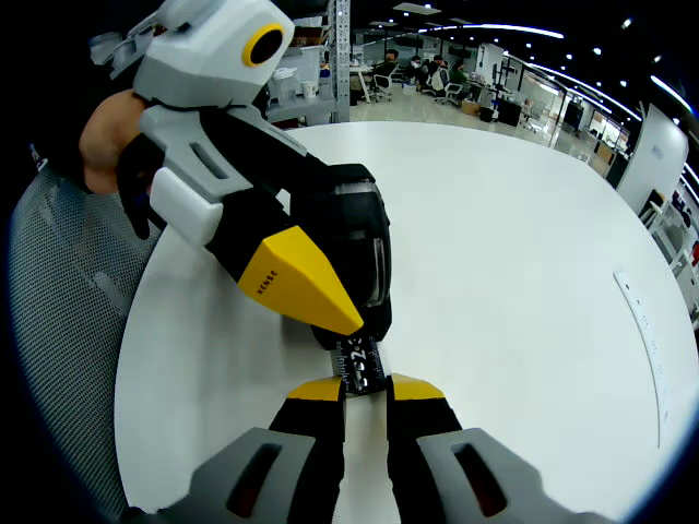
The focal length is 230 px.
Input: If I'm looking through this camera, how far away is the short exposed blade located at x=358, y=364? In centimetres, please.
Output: 11.1 cm
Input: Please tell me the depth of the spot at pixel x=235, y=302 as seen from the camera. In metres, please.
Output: 0.157 m
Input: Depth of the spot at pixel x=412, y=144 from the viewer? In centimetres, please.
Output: 33.6 cm
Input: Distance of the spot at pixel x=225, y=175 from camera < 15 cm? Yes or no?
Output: yes
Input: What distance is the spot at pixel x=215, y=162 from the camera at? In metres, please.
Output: 0.069 m
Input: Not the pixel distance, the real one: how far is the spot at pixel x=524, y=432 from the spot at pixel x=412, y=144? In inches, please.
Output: 15.6 in
